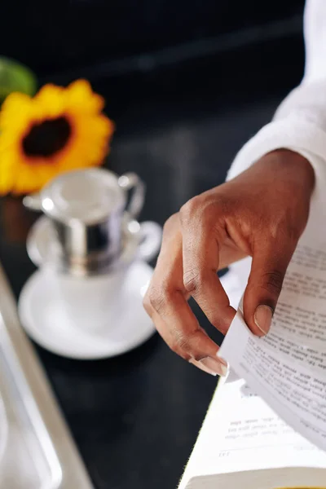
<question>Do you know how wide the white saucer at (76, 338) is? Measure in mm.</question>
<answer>135 millimetres wide.</answer>
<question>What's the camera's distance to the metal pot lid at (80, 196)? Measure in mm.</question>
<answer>The camera is 852 millimetres from the metal pot lid at (80, 196).</answer>
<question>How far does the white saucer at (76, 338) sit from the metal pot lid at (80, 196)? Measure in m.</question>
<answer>About 0.168 metres apart.</answer>
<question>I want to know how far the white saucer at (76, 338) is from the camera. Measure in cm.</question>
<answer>The camera is 93.7 centimetres from the white saucer at (76, 338).</answer>
